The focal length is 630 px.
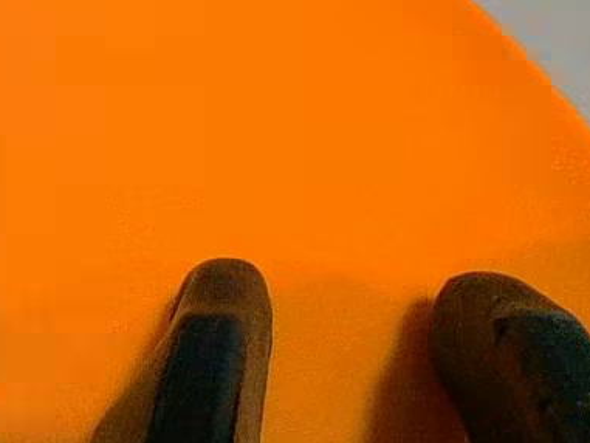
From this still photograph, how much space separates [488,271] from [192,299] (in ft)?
0.15

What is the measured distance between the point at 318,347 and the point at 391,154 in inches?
1.51

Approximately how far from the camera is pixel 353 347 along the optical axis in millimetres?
101

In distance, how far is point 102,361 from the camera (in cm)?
10.3

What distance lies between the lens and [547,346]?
6.8 centimetres

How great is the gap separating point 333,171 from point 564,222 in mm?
41

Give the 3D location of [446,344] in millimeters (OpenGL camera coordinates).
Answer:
(23, -19, -93)

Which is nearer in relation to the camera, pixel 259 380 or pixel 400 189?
pixel 259 380

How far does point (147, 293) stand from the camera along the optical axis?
10.8 cm

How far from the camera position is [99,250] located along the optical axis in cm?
11.2

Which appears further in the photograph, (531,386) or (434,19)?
(434,19)

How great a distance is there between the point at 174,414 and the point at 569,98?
0.10 meters

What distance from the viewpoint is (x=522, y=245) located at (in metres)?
0.11

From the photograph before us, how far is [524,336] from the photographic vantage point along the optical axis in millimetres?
71

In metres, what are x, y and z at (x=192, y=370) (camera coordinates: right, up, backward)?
(-0.011, -0.016, -0.066)

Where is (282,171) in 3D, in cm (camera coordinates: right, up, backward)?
(-0.2, 0.9, -11.7)

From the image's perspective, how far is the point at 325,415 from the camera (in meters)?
0.10

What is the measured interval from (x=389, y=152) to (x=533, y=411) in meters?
0.06

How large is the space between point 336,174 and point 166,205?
3.2 cm

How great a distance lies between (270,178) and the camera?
0.382 ft
